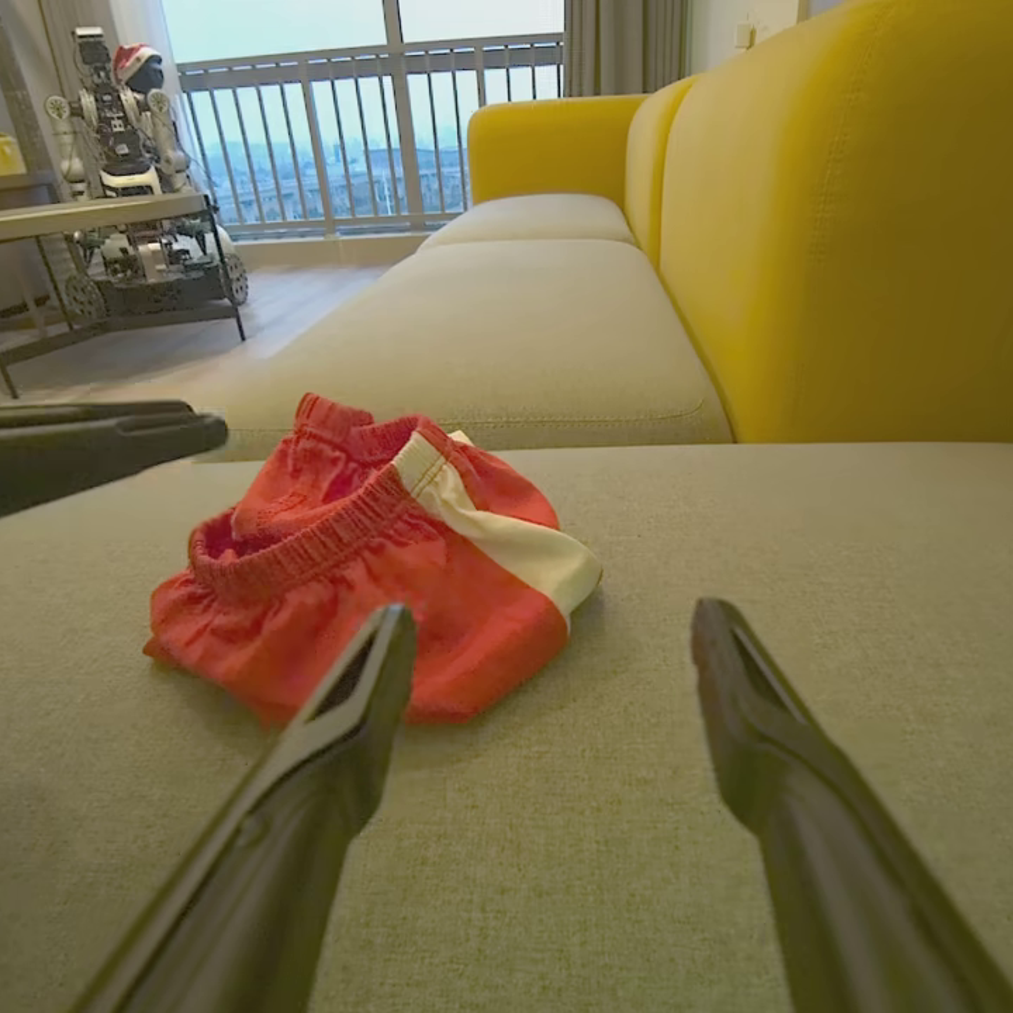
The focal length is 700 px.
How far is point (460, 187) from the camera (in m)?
3.764
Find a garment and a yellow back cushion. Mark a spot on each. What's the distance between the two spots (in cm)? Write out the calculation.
Garment: at (370, 549), depth ≈ 26.2 cm
Yellow back cushion: at (905, 210), depth ≈ 52.8 cm
Gap in the image plane ≈ 43.6 cm
Depth gap = 52.8 − 26.2 = 26.6 cm
Straight-line distance = √(gap in the image plane² + depth gap²) = √(43.6² + 26.6²) = 51.1 cm
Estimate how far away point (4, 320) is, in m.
2.711
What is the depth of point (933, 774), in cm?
23.8
